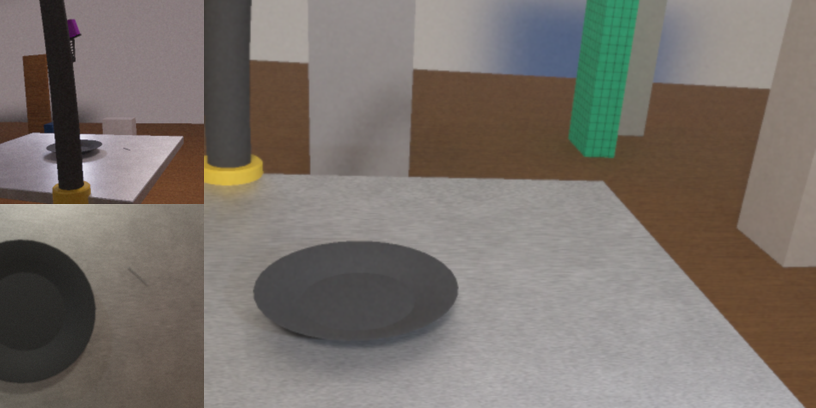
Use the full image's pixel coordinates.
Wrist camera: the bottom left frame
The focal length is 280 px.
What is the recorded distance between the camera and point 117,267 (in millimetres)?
451

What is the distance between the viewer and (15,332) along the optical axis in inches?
15.91

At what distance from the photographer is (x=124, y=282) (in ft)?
1.49

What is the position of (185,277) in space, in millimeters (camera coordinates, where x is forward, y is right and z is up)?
(487, 143, 48)

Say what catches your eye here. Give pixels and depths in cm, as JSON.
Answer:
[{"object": "plate", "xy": [21, 311], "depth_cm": 40.6}]

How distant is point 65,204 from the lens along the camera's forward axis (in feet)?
1.39

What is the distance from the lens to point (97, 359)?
44.6 centimetres

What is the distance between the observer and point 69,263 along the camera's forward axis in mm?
408

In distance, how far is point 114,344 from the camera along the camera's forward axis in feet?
1.49

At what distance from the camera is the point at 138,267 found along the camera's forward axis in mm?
461
